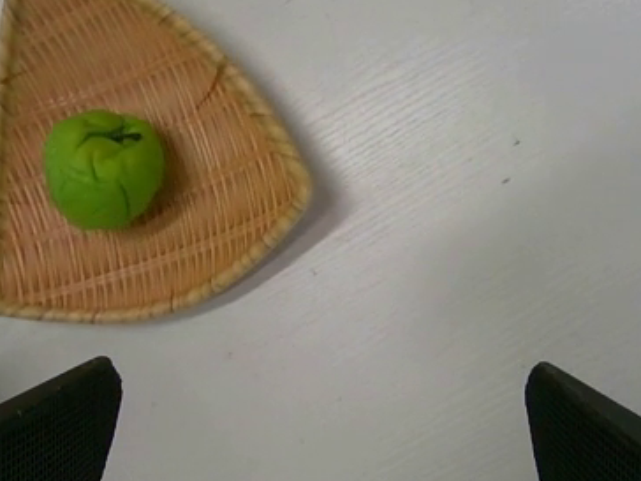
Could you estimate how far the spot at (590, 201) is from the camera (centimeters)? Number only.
38.4
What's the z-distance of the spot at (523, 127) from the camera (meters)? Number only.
0.394
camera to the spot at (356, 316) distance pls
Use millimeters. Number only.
420
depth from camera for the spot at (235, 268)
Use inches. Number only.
16.2
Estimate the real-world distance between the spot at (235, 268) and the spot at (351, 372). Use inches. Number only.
3.7
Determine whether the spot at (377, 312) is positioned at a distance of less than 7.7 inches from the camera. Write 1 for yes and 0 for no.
0
